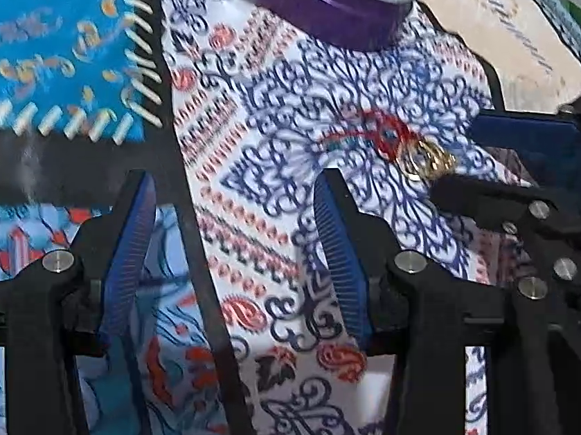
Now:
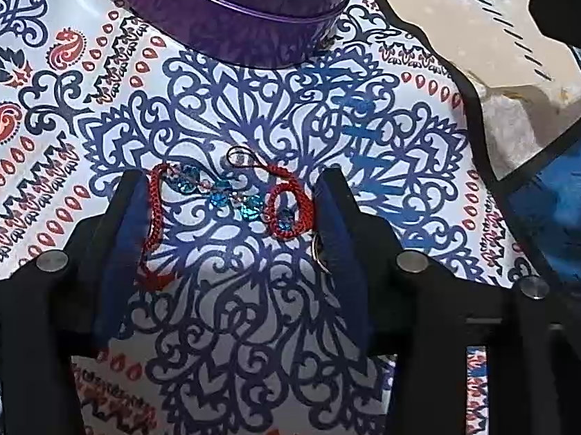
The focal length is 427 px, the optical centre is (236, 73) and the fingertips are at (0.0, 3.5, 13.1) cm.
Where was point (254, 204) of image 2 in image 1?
[361, 127]
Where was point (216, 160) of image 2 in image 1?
[337, 98]
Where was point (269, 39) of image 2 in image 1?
[362, 32]
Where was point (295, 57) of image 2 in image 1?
[377, 46]
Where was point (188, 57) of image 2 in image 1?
[311, 41]
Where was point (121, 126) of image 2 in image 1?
[268, 82]
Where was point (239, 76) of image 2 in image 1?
[344, 54]
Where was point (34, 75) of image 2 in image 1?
[201, 51]
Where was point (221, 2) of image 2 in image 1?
[335, 4]
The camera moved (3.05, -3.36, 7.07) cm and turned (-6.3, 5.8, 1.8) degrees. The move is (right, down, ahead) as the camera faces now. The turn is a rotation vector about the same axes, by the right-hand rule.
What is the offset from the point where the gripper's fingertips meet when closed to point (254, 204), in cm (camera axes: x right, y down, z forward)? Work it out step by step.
In image 1: (361, 127)
Lens distortion: small
Corrected for the turn = (361, 127) rotated by (6.3, -5.8, -1.8) degrees = (315, 76)
Disparity in y = 76 - 204 = -128 px
Pixels from centre = 76 - 73 = 3 px
Depth = (focal length · move down - pixels from centre · move ahead) / disparity = (427 · (-3.36) - 3 · 7.07) / (-128) = (-1434.72 - 21.21) / (-128) = -1455.93 / (-128) = 11.4 cm
Right of the camera = (x - centre x) · depth / focal length = (254 - 236) · 11.4 / 427 = 0.5 cm
Down from the camera = (y - centre y) · depth / focal length = (204 - 73) · 11.4 / 427 = 3.5 cm
From the fingertips = (right, down, depth) - fingertips = (0.5, 3.5, 11.4) - (0.0, 3.5, 13.1) = (0.5, 0.0, -1.7) cm
Would the fingertips close on that exact spot? yes
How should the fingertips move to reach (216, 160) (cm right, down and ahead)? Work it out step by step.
In image 1: (337, 98)
Lens distortion: small
Corrected for the turn = (337, 98) rotated by (6.3, -5.8, -1.8) degrees = (292, 48)
Disparity in y = 48 - 160 = -112 px
Pixels from centre = 48 - 73 = -25 px
Depth = (focal length · move down - pixels from centre · move ahead) / disparity = (427 · (-3.36) - (-25) · 7.07) / (-112) = (-1434.72 - (-176.75)) / (-112) = -1257.97 / (-112) = 11.2 cm
Right of the camera = (x - centre x) · depth / focal length = (216 - 236) · 11.2 / 427 = -0.5 cm
Down from the camera = (y - centre y) · depth / focal length = (160 - 73) · 11.2 / 427 = 2.3 cm
From the fingertips = (right, down, depth) - fingertips = (-0.5, 2.3, 11.2) - (0.0, 3.5, 13.1) = (-0.5, -1.2, -1.9) cm
Would the fingertips close on that exact spot? maybe
